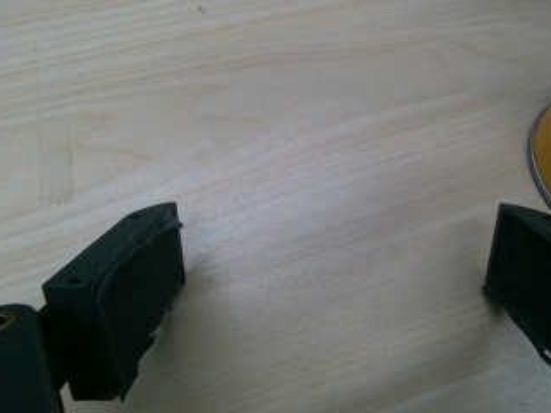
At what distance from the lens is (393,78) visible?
0.136 metres

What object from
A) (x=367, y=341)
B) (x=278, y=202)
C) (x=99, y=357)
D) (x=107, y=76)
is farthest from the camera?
(x=107, y=76)

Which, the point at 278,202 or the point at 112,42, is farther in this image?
the point at 112,42

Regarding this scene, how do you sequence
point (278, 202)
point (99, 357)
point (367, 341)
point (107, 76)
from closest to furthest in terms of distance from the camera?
point (99, 357)
point (367, 341)
point (278, 202)
point (107, 76)

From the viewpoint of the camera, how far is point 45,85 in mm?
143

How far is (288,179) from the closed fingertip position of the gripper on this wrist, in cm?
2.2

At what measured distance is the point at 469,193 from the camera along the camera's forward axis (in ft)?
0.367

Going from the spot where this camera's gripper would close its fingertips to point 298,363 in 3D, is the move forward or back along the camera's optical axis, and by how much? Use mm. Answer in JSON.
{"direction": "back", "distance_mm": 20}

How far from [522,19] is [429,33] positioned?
0.137 feet

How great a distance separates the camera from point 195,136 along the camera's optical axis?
12.8 centimetres

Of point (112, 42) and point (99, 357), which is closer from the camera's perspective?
point (99, 357)

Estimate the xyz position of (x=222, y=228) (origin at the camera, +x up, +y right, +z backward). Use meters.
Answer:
(-0.006, -0.015, -0.112)

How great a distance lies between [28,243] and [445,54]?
0.514ft

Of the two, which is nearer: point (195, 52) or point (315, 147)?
point (315, 147)

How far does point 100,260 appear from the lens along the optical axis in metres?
0.068

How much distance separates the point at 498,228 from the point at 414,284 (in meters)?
0.028

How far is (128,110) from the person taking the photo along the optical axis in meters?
0.135

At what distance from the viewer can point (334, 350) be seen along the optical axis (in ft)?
0.307

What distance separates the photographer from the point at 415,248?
0.105m

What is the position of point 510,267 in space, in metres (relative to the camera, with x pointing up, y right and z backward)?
(-0.013, 0.052, -0.078)

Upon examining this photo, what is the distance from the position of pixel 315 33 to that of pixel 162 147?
0.252ft

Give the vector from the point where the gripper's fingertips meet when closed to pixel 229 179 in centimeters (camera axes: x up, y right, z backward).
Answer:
(1.6, -3.3, -0.7)

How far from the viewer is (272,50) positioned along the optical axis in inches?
5.75

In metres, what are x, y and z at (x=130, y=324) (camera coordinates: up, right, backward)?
(-0.021, -0.026, -0.069)

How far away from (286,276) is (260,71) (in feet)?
0.262

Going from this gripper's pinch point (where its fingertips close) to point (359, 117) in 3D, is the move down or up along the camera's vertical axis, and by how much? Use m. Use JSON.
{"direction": "up", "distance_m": 0.038}

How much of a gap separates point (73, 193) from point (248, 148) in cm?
5.6
